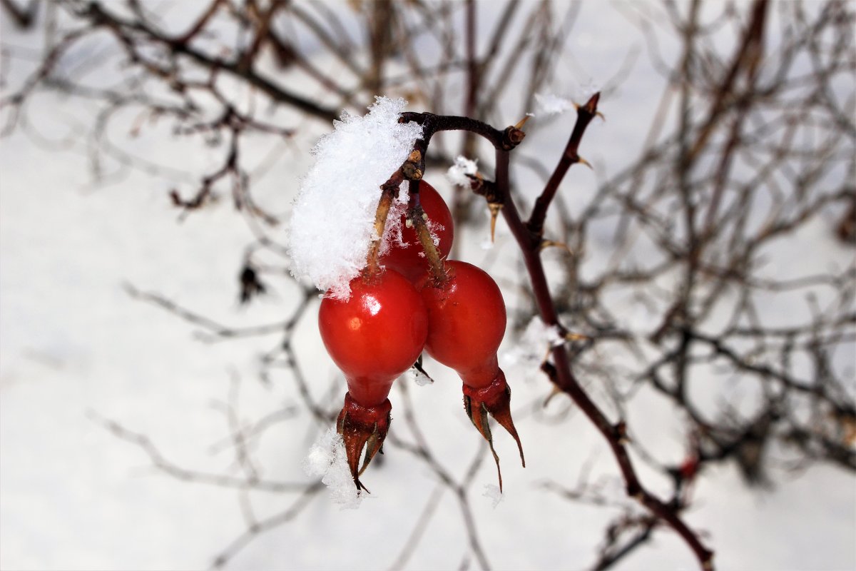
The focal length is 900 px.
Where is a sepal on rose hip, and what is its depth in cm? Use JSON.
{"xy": [496, 409], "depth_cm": 12.7}
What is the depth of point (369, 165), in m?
0.119
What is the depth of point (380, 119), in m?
0.122
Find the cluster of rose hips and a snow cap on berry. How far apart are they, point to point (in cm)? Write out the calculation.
Cluster of rose hips: pixel (414, 327), depth ≈ 11.4 cm
Snow cap on berry: pixel (346, 194), depth ≈ 11.9 cm
Difference across the image ≈ 2.0 cm
Depth difference = 11.9 − 11.4 = 0.5 cm
Total distance = √(difference across the image² + depth difference²) = √(2.0² + 0.5²) = 2.1 cm
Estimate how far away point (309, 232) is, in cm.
11.9
